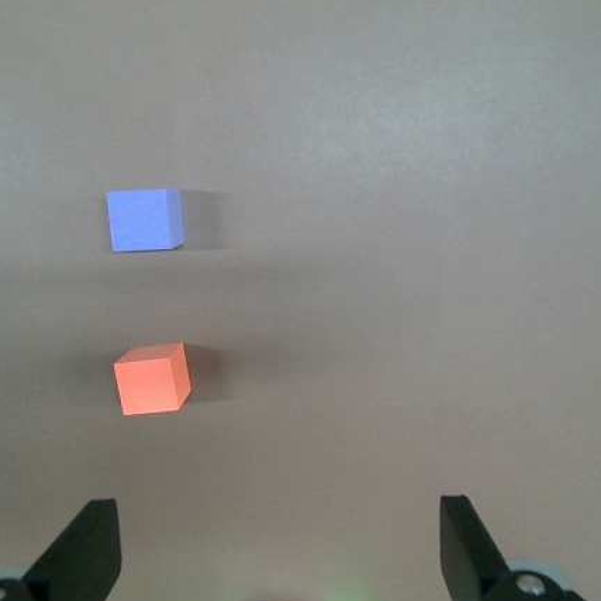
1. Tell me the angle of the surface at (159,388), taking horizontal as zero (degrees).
roughly 1 deg
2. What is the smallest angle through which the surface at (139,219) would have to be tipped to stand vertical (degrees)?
roughly 89 deg
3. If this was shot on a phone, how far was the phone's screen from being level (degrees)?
roughly 13 deg
